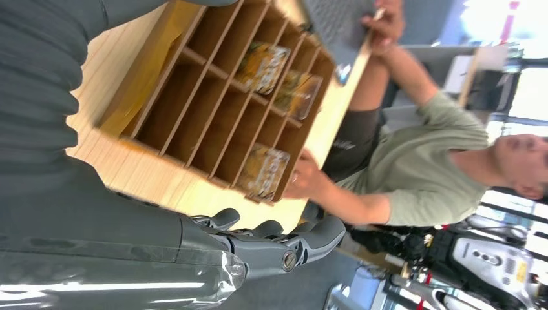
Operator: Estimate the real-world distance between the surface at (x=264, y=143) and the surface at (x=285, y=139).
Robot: approx 1.1 inches
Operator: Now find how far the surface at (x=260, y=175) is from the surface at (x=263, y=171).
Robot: Around 0.3 inches, point to point.
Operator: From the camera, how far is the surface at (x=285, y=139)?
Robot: Roughly 13.9 inches from the viewpoint.
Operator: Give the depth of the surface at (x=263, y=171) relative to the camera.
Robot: Maybe 12.8 inches.
